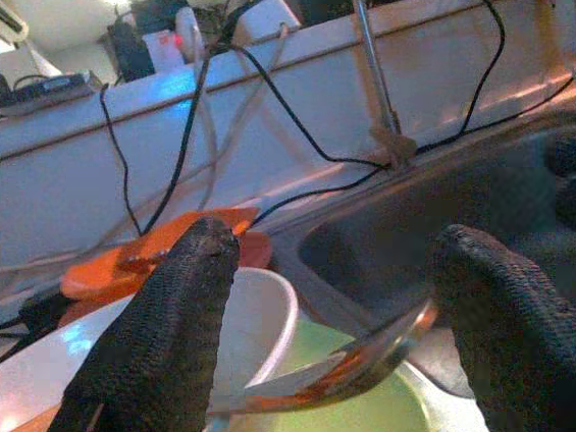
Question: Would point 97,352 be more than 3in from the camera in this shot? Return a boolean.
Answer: False

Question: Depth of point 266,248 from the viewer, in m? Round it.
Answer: 0.43m.

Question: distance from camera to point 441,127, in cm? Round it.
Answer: 67cm.

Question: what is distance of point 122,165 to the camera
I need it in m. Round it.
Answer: 0.52m.

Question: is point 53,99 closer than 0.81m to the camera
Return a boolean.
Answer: True

